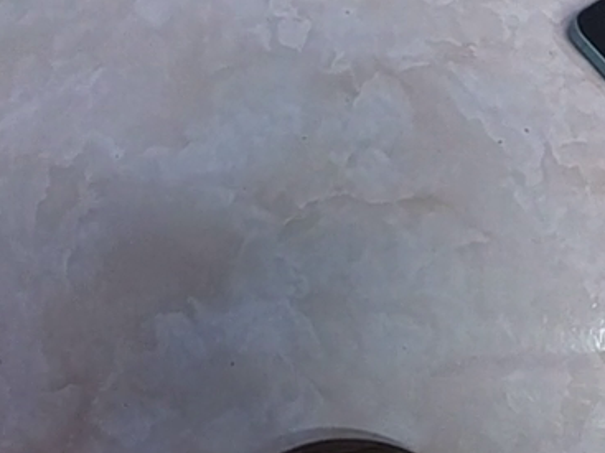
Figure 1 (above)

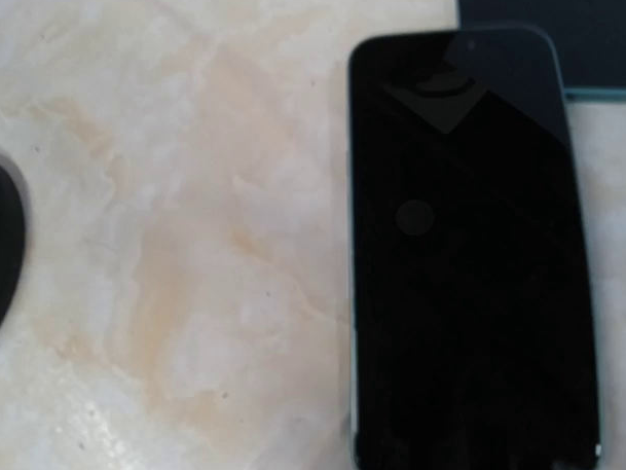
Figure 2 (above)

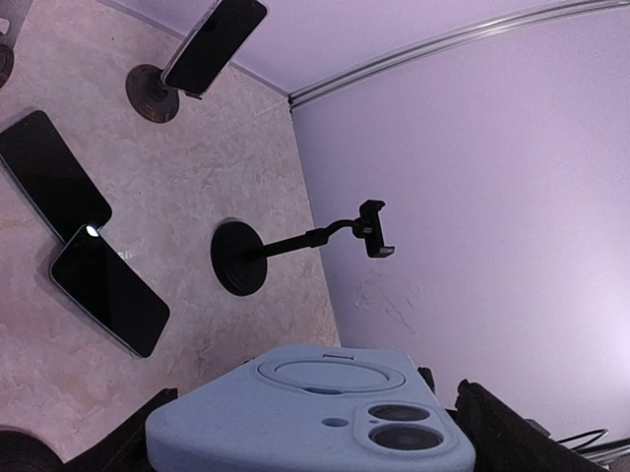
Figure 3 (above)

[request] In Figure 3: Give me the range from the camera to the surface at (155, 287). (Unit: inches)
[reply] around 14.6 inches
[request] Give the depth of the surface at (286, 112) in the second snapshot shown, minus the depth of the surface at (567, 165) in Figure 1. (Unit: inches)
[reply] -1.2 inches
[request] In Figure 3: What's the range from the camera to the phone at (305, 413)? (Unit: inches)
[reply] around 3.2 inches
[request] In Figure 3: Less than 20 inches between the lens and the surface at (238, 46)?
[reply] yes
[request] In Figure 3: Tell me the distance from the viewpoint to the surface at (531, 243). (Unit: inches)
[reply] around 24.6 inches
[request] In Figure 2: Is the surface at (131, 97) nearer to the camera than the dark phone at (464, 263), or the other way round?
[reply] the dark phone at (464, 263)
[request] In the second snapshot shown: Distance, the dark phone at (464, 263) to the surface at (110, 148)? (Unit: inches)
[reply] around 5.7 inches
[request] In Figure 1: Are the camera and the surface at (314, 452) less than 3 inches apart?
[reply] no
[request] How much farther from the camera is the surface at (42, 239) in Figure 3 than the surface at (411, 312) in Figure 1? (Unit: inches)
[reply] 2.4 inches
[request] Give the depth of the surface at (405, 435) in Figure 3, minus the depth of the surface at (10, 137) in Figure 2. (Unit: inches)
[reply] -6.0 inches
